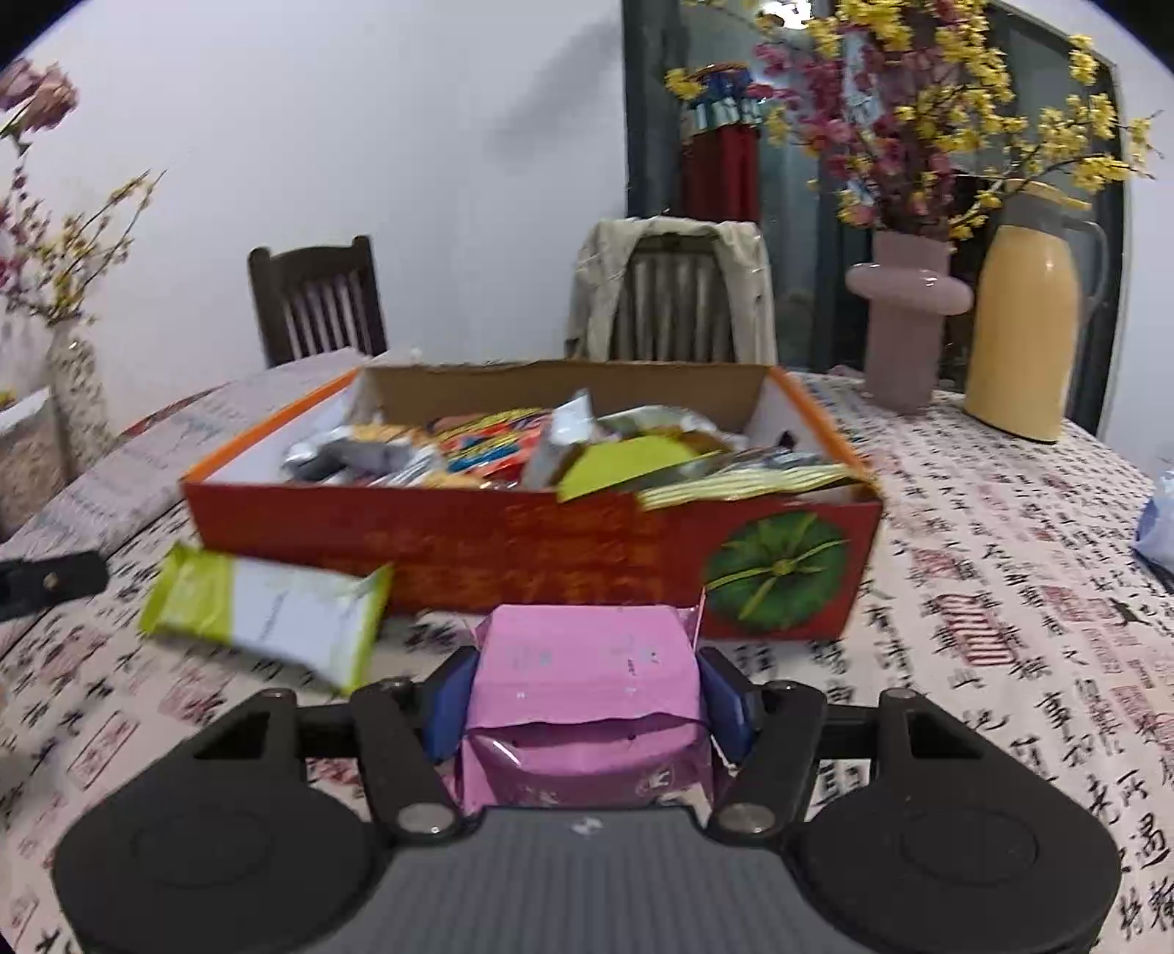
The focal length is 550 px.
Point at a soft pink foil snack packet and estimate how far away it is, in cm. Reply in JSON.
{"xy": [585, 704], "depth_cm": 10.8}
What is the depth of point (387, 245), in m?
1.265
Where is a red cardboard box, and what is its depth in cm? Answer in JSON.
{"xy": [470, 551], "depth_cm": 21.7}
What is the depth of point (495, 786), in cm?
10.3
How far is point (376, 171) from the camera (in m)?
1.129
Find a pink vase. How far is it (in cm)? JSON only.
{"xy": [910, 289], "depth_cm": 46.5}
